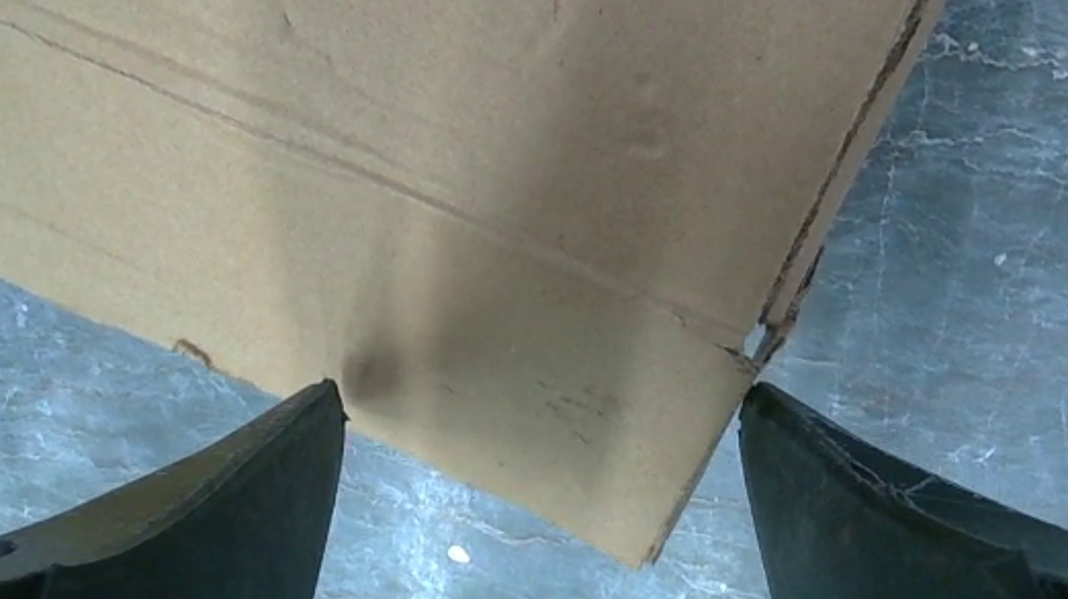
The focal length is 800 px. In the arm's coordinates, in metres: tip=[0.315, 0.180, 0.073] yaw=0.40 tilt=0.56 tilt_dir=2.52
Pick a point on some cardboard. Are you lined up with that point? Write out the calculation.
Cardboard: at (473, 121)
Going straight down, the gripper lands at: (538, 403)
Gap right in the image ≈ -0.008 m
Gap up in the image ≈ 0.053 m
Image right, in the arm's axes = (cos(yaw), sin(yaw)) = (cos(0.40), sin(0.40)) = (0.921, 0.389)
Image up, in the arm's axes = (-sin(yaw), cos(yaw)) = (-0.389, 0.921)
Move = gap right · image right + gap up · image up = -0.008 · (0.921, 0.389) + 0.053 · (-0.389, 0.921) = (-0.028, 0.046) m
Target = tip + move = (0.315, 0.180) + (-0.028, 0.046) = (0.287, 0.226) m
Length of the move = √((-0.028)² + 0.046²) = 0.054 m
Lined up (within 0.02 m)? 0.054 ≥ 0.02, so no
